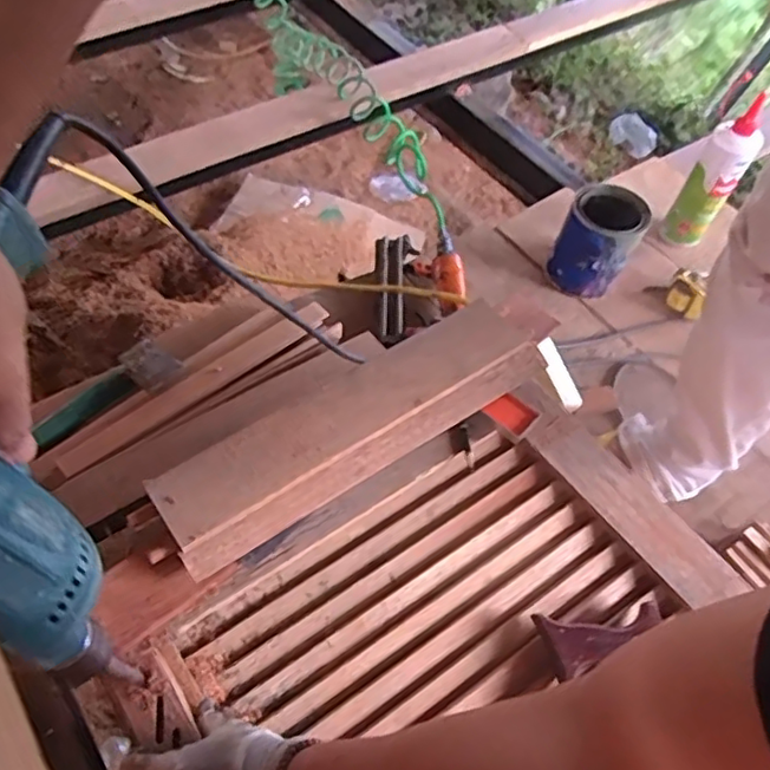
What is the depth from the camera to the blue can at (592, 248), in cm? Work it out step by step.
Opposite edges: (627, 188), (561, 292)
True span parallel to the image plane: about 18.3 cm
Span in pixels = sqrt((627 - 561)^2 + (292 - 188)^2) = 123 px
Focal length: about 670 px
Distance from the camera = focal length * true span / span in pixels = 670 * 18.3 / 123 = 99.7 cm
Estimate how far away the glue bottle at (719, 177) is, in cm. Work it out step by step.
Opposite edges: (768, 91), (668, 243)
True span parallel to the image plane: about 27.5 cm
Span in pixels = sqrt((768 - 668)^2 + (243 - 91)^2) = 182 px
Distance from the camera = focal length * true span / span in pixels = 670 * 27.5 / 182 = 101.2 cm
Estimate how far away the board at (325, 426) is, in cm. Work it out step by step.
Opposite edges: (172, 536), (553, 321)
True span parallel to the image plane: about 40.5 cm
Span in pixels = sqrt((553 - 172)^2 + (536 - 321)^2) = 437 px
Distance from the camera = focal length * true span / span in pixels = 670 * 40.5 / 437 = 62.1 cm
